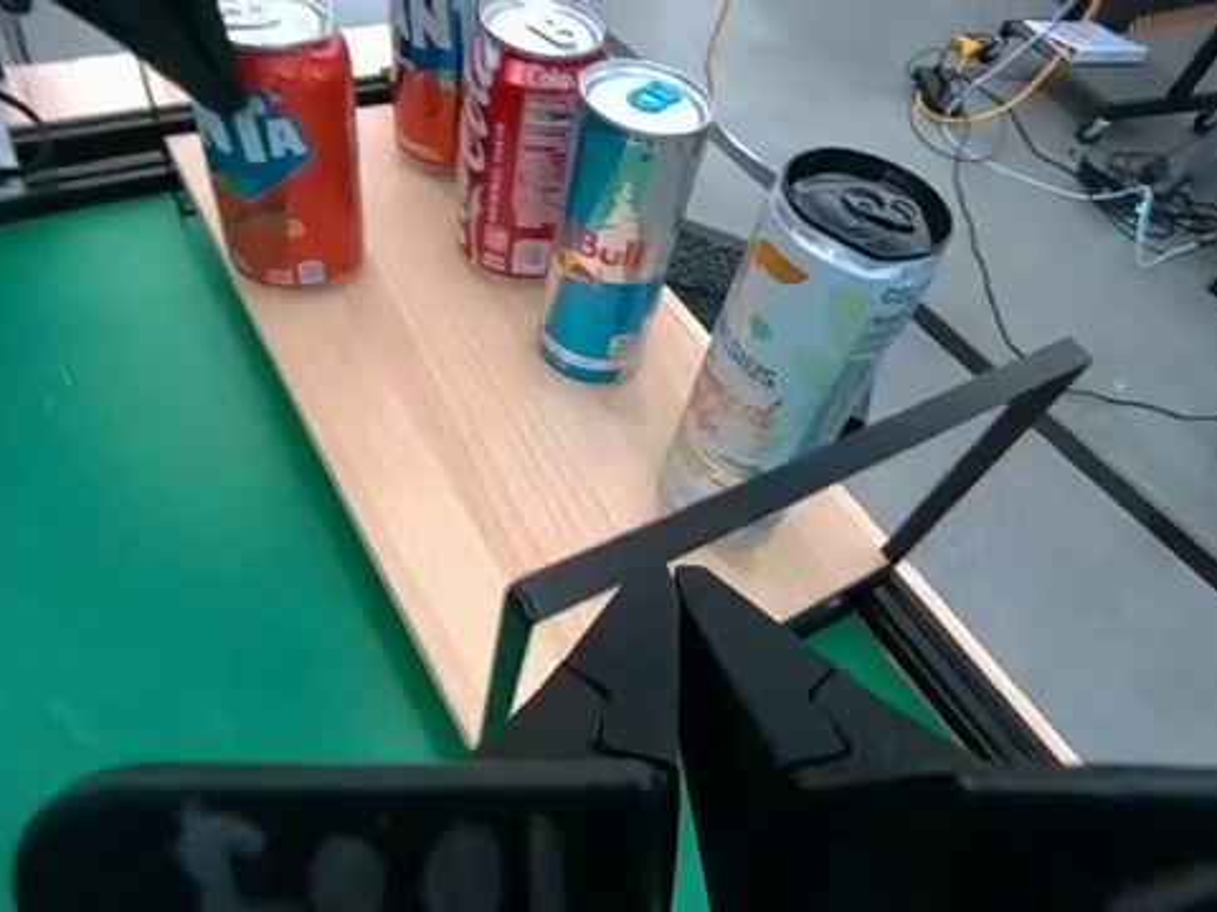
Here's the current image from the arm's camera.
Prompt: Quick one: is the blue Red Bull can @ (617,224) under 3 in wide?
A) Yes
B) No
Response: A) Yes

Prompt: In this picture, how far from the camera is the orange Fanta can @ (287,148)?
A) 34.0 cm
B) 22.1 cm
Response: A) 34.0 cm

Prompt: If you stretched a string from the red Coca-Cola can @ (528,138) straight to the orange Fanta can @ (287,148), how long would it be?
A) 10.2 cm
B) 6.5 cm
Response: A) 10.2 cm

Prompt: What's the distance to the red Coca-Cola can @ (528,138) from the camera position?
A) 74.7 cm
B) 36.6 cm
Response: B) 36.6 cm

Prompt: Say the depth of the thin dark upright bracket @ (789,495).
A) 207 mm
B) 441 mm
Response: A) 207 mm

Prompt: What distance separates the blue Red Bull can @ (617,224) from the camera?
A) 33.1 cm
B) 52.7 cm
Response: A) 33.1 cm

